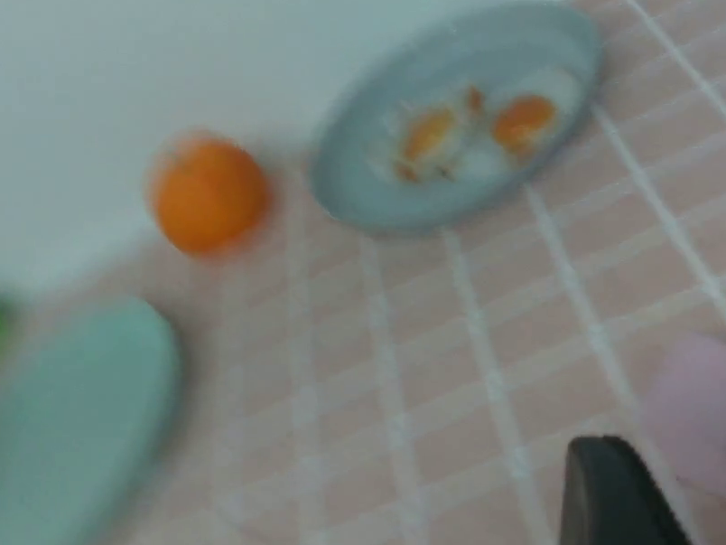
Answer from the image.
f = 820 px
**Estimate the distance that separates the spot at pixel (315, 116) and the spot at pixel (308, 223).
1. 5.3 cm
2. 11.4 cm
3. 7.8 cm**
2

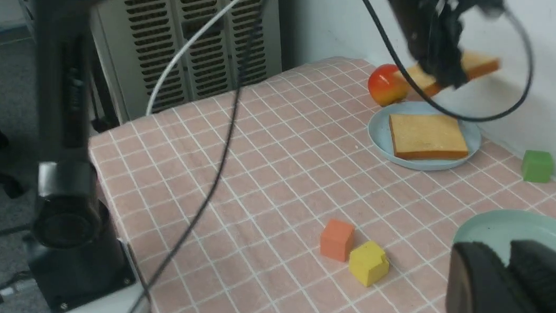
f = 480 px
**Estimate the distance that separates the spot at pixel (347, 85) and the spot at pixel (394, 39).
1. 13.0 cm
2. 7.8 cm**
1

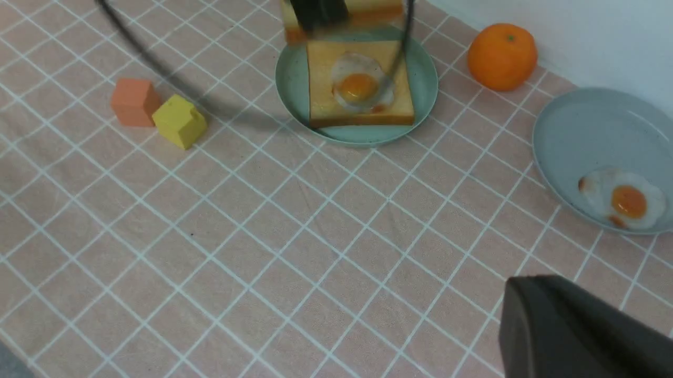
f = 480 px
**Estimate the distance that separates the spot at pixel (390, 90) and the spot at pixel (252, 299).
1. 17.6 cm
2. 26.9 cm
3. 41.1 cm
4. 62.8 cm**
2

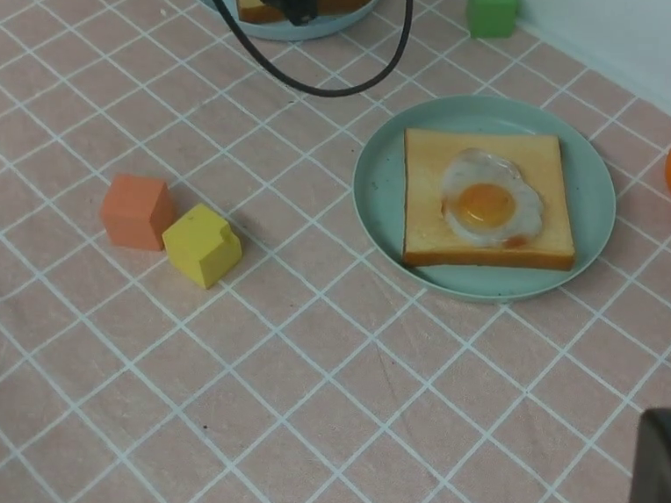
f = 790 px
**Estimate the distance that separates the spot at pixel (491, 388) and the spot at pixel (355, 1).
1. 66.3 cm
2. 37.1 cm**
2

